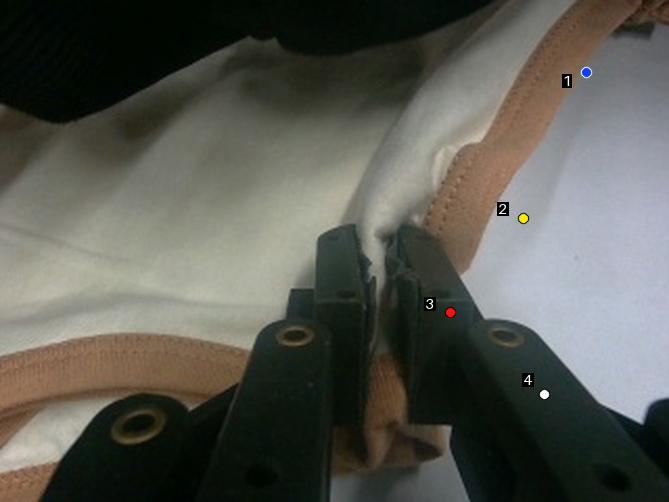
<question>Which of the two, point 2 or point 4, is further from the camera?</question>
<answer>point 2</answer>
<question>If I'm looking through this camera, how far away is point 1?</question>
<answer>approx. 11.9 centimetres</answer>
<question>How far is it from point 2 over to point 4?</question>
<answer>approx. 6.2 centimetres</answer>
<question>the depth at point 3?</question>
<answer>approx. 7.5 centimetres</answer>
